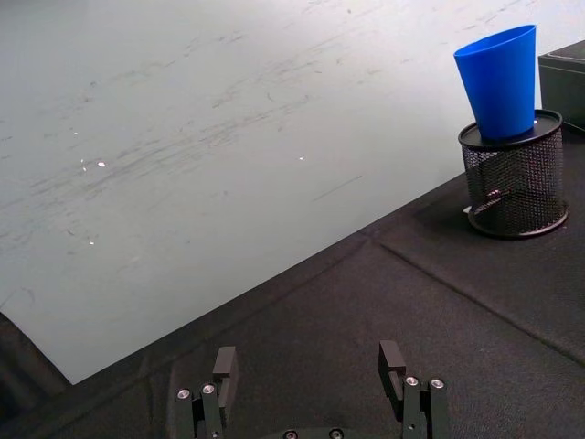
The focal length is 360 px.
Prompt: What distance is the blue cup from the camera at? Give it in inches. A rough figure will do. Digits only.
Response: 12

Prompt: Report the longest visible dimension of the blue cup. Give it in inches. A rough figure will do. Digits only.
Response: 4

